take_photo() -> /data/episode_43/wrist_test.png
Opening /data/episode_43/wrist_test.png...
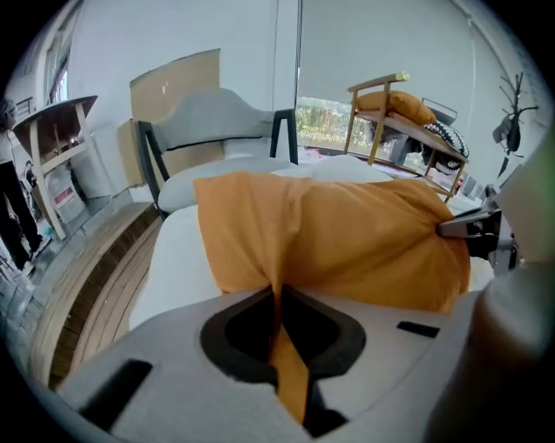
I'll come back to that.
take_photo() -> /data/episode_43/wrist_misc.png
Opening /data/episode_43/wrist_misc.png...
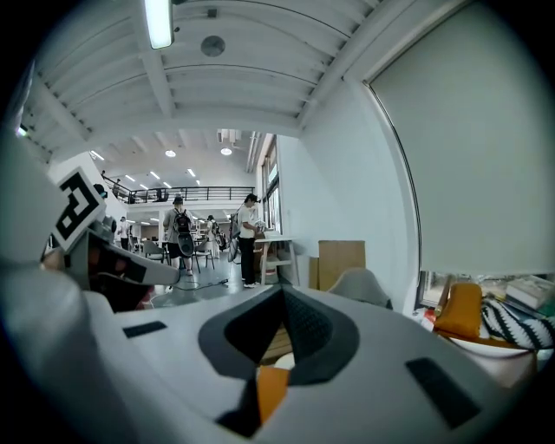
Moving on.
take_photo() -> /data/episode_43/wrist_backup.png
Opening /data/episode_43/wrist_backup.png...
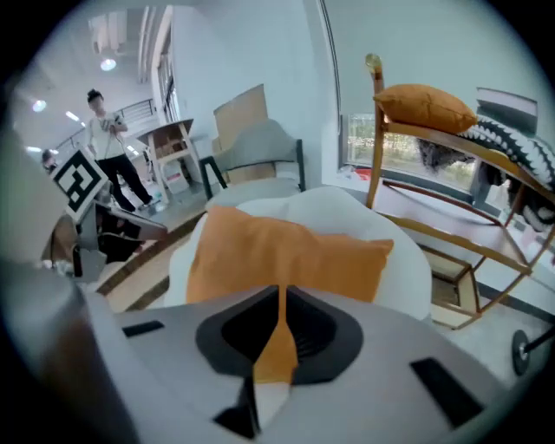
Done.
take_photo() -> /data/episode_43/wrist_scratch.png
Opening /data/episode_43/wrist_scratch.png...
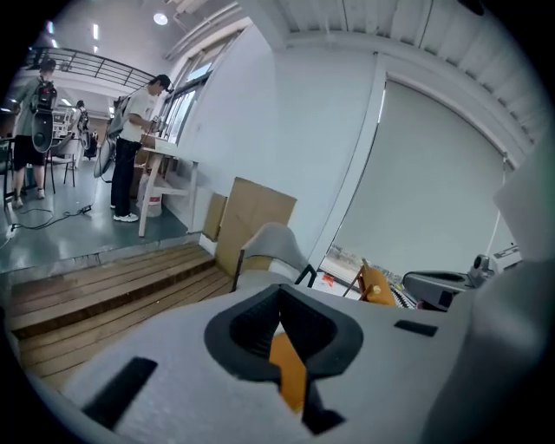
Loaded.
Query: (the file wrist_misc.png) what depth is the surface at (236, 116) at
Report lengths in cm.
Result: 145.7cm
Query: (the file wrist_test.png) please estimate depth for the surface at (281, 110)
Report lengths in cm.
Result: 42.1cm
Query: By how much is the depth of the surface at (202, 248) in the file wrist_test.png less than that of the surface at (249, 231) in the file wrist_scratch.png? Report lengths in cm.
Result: 91.2cm
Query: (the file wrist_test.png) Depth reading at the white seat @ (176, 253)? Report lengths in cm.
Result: 20.3cm
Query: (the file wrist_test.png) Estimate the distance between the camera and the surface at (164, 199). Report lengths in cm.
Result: 25.0cm
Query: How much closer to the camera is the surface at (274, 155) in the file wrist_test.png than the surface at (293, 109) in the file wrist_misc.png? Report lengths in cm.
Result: 100.9cm
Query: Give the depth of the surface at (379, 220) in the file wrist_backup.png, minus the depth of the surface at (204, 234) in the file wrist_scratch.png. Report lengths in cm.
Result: -107.3cm
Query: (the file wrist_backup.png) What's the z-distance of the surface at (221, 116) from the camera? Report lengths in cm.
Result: 86.4cm
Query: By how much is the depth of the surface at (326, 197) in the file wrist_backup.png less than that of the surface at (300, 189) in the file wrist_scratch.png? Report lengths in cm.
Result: 61.2cm
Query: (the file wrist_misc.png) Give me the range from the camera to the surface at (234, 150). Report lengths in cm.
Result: 637.6cm
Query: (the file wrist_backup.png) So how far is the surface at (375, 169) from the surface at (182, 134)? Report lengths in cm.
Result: 157.2cm
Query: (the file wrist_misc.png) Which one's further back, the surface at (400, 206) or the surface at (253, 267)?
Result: the surface at (253, 267)
